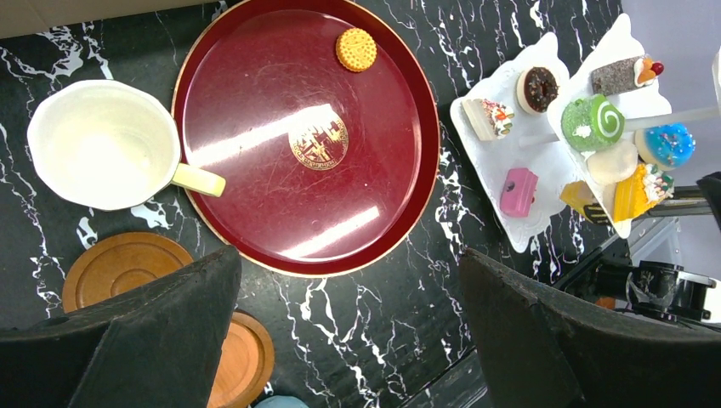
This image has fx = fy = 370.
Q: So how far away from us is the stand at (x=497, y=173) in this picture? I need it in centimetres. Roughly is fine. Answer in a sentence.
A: The stand at (x=497, y=173) has a depth from the camera of 53 centimetres.
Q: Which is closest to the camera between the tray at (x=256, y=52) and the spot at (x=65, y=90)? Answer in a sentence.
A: Of the two, the tray at (x=256, y=52) and the spot at (x=65, y=90), the one nearest the camera is the spot at (x=65, y=90).
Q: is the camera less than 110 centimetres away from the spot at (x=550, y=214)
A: Yep
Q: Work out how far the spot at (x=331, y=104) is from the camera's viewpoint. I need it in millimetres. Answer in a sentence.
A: From the lens, the spot at (x=331, y=104) is about 416 millimetres away.
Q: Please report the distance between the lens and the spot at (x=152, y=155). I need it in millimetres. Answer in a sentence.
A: The spot at (x=152, y=155) sits 245 millimetres from the camera.
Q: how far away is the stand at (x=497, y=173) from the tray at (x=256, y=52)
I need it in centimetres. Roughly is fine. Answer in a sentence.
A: Taking depth into account, the tray at (x=256, y=52) and the stand at (x=497, y=173) are 36 centimetres apart.
